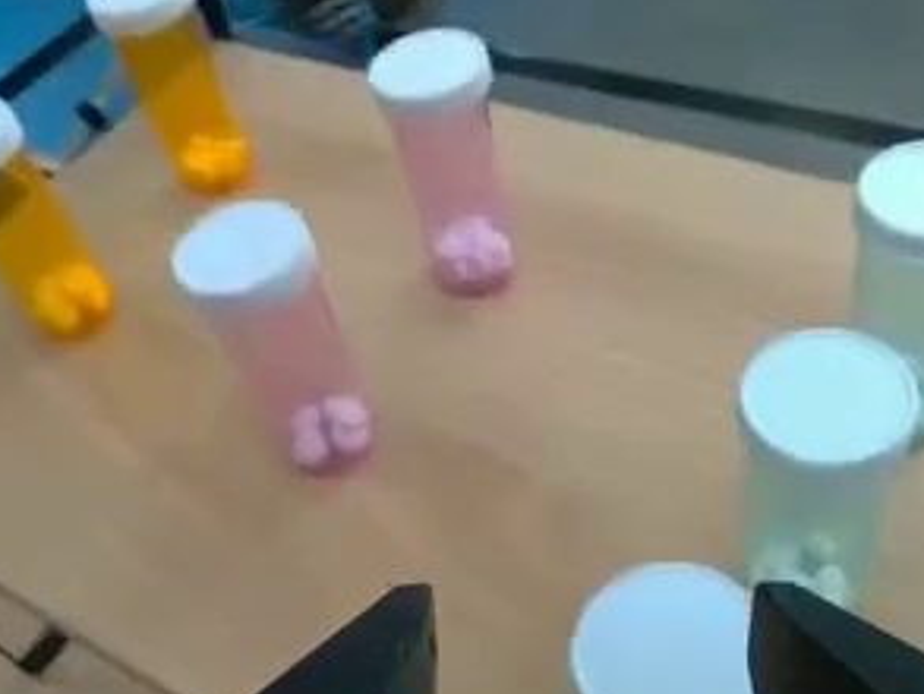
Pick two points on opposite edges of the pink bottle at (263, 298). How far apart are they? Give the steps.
Actual span: about 6.4 cm
Endpoints: (218, 208), (346, 465)
Span in the image = sqrt((346 - 218)^2 + (465 - 208)^2) = 287 px
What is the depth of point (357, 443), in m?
0.23
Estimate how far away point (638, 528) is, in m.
0.21
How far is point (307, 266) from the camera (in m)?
0.20
